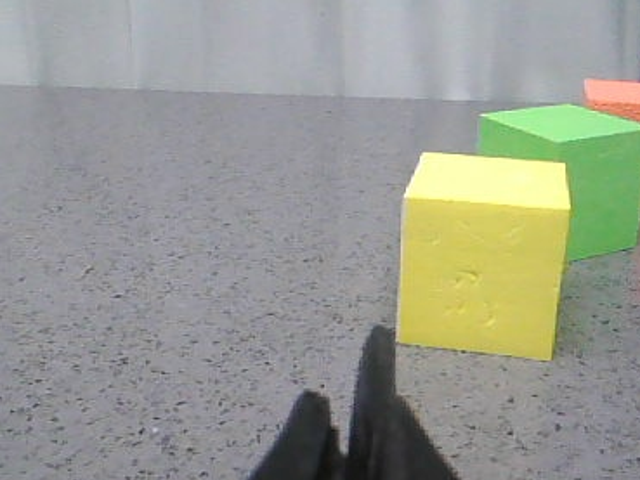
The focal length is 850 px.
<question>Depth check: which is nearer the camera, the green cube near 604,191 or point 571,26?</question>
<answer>the green cube near 604,191</answer>
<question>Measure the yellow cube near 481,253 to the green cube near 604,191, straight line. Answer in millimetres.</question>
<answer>125 millimetres</answer>
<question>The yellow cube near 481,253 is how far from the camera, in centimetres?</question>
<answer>30.9 centimetres</answer>
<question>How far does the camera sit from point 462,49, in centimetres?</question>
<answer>74.2 centimetres</answer>
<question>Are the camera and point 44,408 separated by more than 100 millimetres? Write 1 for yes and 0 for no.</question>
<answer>1</answer>
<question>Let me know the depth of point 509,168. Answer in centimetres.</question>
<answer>34.0 centimetres</answer>
